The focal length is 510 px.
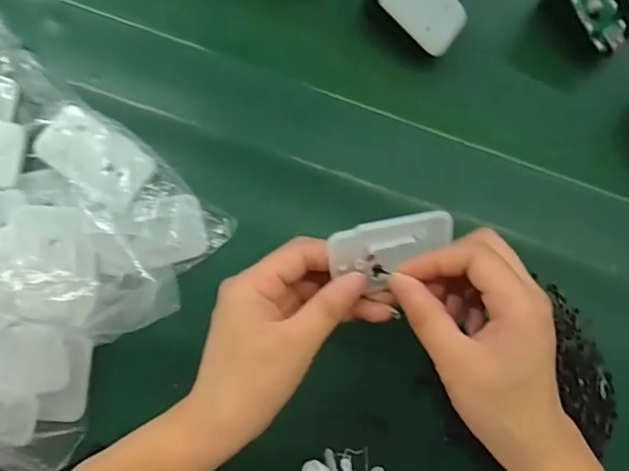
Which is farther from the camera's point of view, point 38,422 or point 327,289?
point 38,422

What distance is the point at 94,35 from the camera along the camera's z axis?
37.2 centimetres

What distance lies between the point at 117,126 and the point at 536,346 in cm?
28.6

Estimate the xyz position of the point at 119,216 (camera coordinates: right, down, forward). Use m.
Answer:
(-0.116, -0.009, 0.324)

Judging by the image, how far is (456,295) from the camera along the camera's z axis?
0.910 ft

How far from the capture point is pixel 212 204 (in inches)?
14.02

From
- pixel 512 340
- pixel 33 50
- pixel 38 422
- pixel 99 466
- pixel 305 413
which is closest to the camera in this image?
pixel 512 340

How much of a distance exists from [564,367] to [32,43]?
1.353 feet

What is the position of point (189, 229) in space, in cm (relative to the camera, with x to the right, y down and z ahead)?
(-8.0, -0.1, 34.6)

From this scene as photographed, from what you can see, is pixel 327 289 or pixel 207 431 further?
pixel 327 289

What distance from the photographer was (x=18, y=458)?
0.311 m

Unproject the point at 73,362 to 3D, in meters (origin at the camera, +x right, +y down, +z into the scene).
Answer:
(-0.149, 0.081, 0.324)

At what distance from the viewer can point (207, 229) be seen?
1.152 ft

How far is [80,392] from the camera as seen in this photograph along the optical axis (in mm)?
328

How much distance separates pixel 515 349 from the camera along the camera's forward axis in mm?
230

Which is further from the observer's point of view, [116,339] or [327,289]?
[116,339]

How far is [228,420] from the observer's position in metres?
0.241

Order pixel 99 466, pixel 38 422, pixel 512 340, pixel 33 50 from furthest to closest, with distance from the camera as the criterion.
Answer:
pixel 33 50, pixel 38 422, pixel 99 466, pixel 512 340

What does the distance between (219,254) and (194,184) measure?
0.160 ft

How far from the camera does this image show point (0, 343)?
32.6 cm

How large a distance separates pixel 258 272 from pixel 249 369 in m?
0.049

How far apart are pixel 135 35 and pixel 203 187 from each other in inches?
4.50

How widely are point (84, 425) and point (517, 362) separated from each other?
271 millimetres
